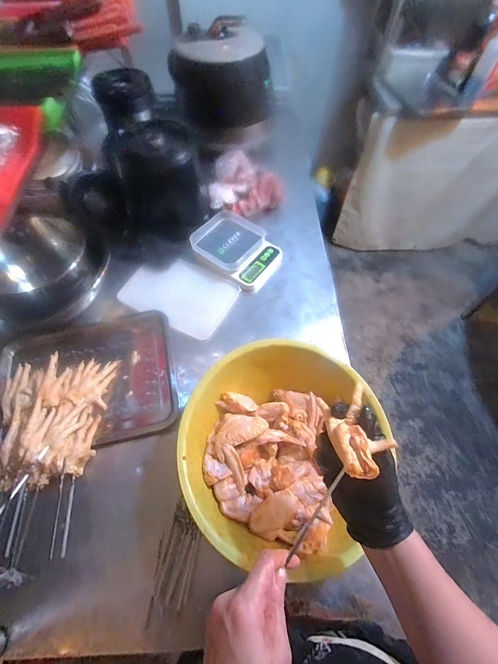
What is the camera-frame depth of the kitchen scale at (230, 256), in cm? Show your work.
Edge pixels: (198, 228), (271, 276)
Actual size across the line of sight ≈ 21.6 cm
Apparent size = √((271 - 198)² + (276 - 228)²) = 87 px
Focal length ≈ 310 px
Distance from the camera = focal length × actual size / apparent size = 310 × 21.6 / 87 = 77.0 cm
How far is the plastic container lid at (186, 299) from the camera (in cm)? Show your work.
Edge pixels: (135, 272), (226, 317)
Actual size across the line of sight ≈ 23.4 cm
Apparent size = √((226 - 135)² + (317 - 272)²) = 102 px
Distance from the camera = focal length × actual size / apparent size = 310 × 23.4 / 102 = 71.1 cm
